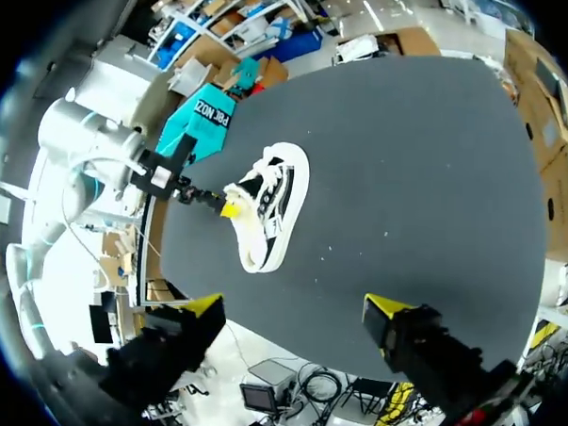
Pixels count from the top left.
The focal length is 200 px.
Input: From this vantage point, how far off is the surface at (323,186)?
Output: 36.2 centimetres
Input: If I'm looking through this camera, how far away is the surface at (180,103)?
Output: 181.6 centimetres
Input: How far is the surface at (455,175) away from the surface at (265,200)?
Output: 32.4 centimetres
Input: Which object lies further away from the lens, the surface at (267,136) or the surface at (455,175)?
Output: the surface at (267,136)
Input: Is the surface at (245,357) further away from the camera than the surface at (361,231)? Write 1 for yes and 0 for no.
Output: 1
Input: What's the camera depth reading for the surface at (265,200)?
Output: 32.6 centimetres
